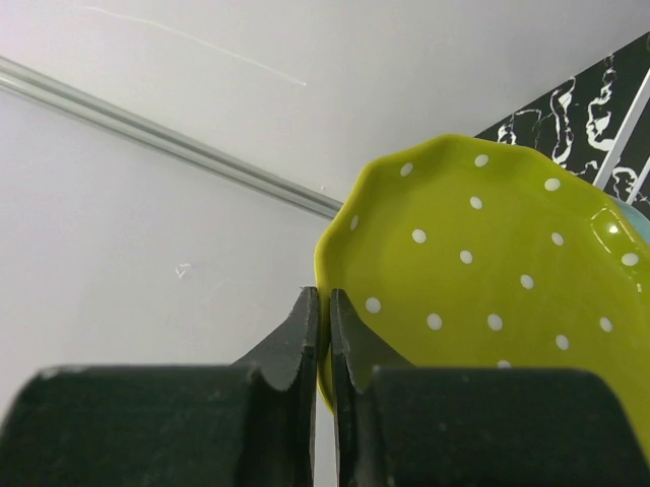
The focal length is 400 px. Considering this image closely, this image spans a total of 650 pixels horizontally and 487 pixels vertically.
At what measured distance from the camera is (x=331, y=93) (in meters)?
0.504

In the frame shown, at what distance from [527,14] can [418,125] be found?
0.185 m

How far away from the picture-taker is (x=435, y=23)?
40.1cm

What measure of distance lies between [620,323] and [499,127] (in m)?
0.383

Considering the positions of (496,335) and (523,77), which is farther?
(523,77)

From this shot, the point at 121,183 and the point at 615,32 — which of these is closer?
the point at 615,32

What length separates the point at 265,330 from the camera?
0.640 m

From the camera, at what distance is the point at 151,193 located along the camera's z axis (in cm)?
59.6

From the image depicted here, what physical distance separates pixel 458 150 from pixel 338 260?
0.093 metres

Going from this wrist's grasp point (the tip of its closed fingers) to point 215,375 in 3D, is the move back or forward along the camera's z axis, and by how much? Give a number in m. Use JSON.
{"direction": "back", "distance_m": 0.116}

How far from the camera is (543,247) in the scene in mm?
204

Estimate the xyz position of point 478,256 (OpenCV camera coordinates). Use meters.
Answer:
(0.073, 0.004, 0.194)

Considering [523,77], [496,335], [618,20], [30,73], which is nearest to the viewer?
[496,335]

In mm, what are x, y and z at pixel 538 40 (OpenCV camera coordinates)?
(216, -214, 404)

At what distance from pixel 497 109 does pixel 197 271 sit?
47.5cm

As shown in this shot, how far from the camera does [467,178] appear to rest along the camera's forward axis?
0.693 ft

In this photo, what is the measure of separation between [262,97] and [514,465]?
1.805 ft

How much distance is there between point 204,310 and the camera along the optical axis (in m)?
0.595

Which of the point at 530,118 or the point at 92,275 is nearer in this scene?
the point at 530,118

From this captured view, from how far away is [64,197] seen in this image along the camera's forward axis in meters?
0.532

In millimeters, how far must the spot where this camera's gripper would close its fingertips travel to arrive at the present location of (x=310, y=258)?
570

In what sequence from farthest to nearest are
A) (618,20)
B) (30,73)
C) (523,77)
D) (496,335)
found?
(30,73) → (523,77) → (618,20) → (496,335)

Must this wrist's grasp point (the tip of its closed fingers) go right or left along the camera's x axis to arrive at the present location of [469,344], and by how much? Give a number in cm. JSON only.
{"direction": "right", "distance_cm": 6.4}

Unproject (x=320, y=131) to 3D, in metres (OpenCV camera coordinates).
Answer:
(-0.012, -0.169, 0.575)

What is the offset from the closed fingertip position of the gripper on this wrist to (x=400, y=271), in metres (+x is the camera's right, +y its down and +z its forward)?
(0.034, -0.009, 0.033)

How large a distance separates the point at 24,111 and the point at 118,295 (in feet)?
0.919

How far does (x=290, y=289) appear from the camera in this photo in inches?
26.87
